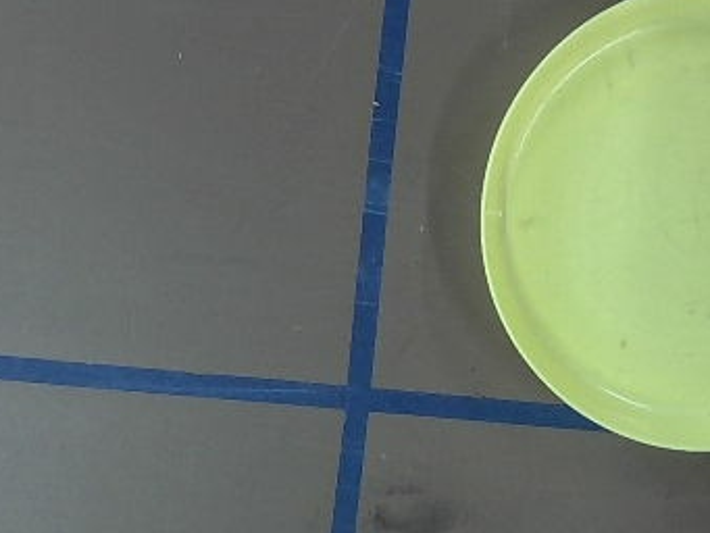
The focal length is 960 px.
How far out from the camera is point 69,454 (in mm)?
394

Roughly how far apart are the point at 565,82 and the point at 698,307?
0.351 ft

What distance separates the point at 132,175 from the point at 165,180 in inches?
0.51

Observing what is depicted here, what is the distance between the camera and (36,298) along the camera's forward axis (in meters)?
0.387

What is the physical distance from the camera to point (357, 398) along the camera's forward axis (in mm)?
394

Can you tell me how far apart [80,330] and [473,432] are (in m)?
0.164

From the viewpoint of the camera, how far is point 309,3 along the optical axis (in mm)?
377

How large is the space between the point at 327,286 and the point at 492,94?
101 mm

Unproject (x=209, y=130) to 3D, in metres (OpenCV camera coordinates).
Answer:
(-0.057, -0.054, 0.381)

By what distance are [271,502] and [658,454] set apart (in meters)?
0.162

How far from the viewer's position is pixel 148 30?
0.377 m

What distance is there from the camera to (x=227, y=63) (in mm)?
379

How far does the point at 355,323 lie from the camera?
0.390 m

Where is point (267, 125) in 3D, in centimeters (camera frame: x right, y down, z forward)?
(-3.4, -5.6, 38.2)

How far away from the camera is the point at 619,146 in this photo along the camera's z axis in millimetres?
381

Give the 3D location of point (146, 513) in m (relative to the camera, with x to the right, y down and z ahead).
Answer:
(-0.084, 0.100, 0.397)

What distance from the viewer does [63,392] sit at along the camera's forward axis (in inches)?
15.40

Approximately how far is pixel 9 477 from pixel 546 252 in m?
0.234
